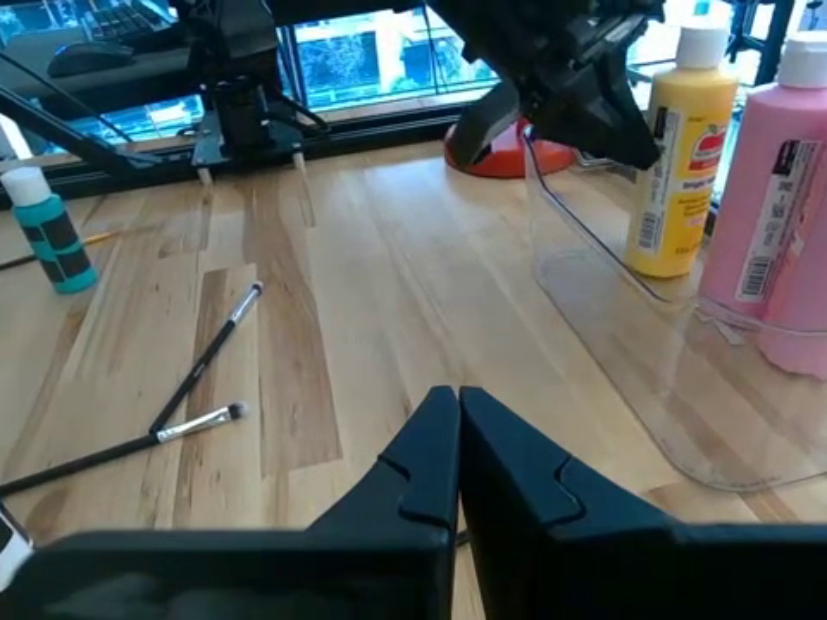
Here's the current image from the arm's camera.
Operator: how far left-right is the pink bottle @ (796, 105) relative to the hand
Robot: Probably 184 millimetres to the right.
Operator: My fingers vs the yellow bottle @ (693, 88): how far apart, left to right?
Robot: From here, 156 millimetres to the right.
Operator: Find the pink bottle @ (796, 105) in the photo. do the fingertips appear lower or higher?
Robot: The fingertips are lower in the photo.
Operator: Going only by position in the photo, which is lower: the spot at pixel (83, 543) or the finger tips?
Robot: The spot at pixel (83, 543) is lower in the photo.
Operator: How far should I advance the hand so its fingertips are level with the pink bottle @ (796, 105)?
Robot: The pink bottle @ (796, 105) is 202 millimetres ahead.
